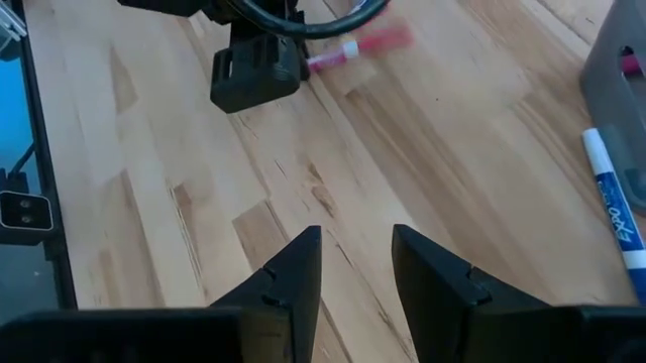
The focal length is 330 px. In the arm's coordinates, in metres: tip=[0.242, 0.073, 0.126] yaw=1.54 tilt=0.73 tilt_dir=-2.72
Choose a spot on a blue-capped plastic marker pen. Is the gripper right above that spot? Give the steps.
Blue-capped plastic marker pen: pixel (622, 221)
Where the gripper would land: (413, 258)
Offset right in the image ~ 0.125 m
Offset up in the image ~ 0.020 m
Image right, in the arm's axes = (cos(yaw), sin(yaw)) = (cos(1.54), sin(1.54)) = (0.031, 1.000)
Image up, in the arm's axes = (-sin(yaw), cos(yaw)) = (-1.000, 0.031)
Move = offset right * image right + offset up * image up = 0.125 * (0.031, 1.000) + 0.020 * (-1.000, 0.031) = (-0.016, 0.126) m
Target = tip + move = (0.242, 0.073) + (-0.016, 0.126) = (0.226, 0.199) m
Distance to move = sqrt((-0.016)**2 + 0.126**2) = 0.127 m
Lined up (within 0.02 m)? 0.127 >= 0.02, so no
